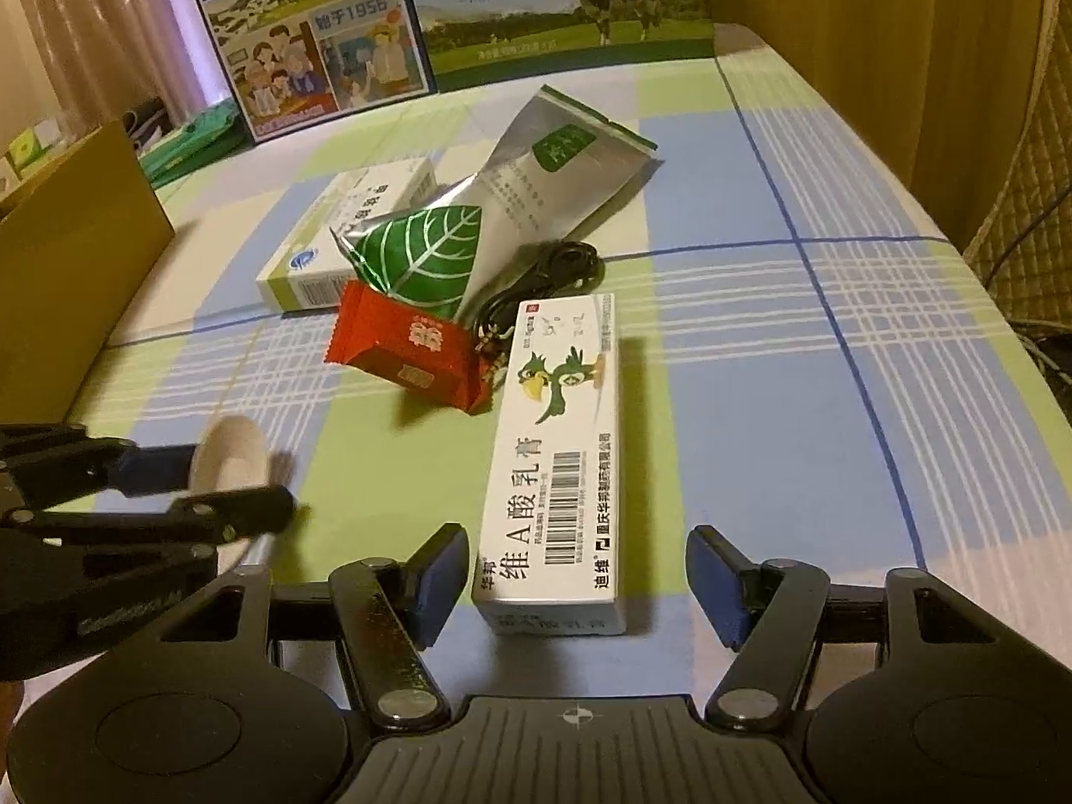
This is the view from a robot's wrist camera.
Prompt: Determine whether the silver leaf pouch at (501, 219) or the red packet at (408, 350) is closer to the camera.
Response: The red packet

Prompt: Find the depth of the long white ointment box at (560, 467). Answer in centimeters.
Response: ~17.0 cm

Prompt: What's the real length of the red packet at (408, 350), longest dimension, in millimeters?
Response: ~65 mm

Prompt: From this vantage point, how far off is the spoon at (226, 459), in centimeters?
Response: ~20.4 cm

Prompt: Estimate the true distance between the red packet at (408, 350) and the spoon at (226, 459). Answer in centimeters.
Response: ~9.0 cm

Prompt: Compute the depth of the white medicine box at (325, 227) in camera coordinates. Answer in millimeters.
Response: ~305 mm

